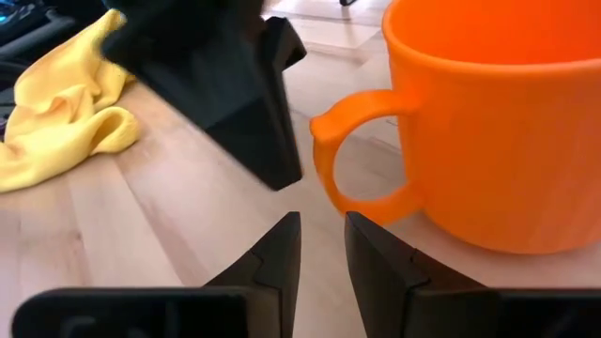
Laying a cloth over one half of the frame, left or right, which half leaves the part of the yellow cloth located at (69, 87) covered?
A) left B) right
-> A) left
Going sideways from the right border of the picture to the handle located at (366, 106), would the path cross the orange mug located at (493, 99)'s horizontal position?
A) yes B) no
-> A) yes
After flipping this image so top swaps with bottom, is the yellow cloth located at (69, 87) on the left or right?
A) right B) left
-> B) left
